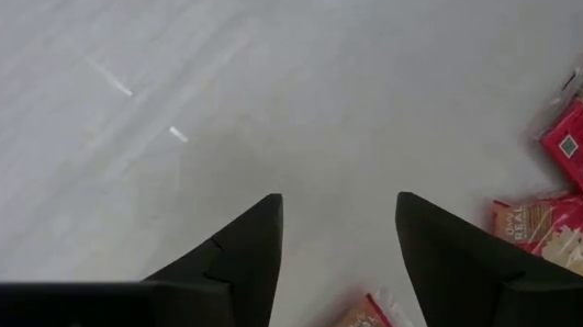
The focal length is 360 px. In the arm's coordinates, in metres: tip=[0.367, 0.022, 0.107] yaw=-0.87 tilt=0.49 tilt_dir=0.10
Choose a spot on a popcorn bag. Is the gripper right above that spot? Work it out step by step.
Popcorn bag: at (553, 226)
Where the gripper would land: (274, 192)
Error right in the image ≈ 0.194 m
Error up in the image ≈ -0.025 m
Image right, in the arm's axes = (cos(yaw), sin(yaw)) = (cos(-0.87), sin(-0.87)) = (0.645, -0.764)
Image up, in the arm's axes = (-sin(yaw), cos(yaw)) = (0.764, 0.645)
Move = error right × image right + error up × image up = 0.194 × (0.645, -0.764) + (-0.025) × (0.764, 0.645) = (0.106, -0.164) m
New position = tip + move = (0.367, 0.022) + (0.106, -0.164) = (0.473, -0.142) m
Distance to move = √(0.106² + (-0.164)²) = 0.195 m
Lined up (within 0.02 m)? 0.195 ≥ 0.02, so no
